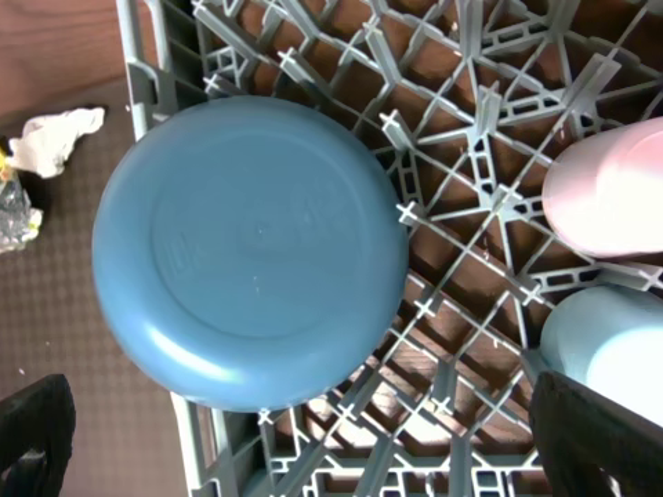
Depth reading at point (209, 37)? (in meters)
0.373
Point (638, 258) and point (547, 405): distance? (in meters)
0.254
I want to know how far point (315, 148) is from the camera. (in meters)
0.258
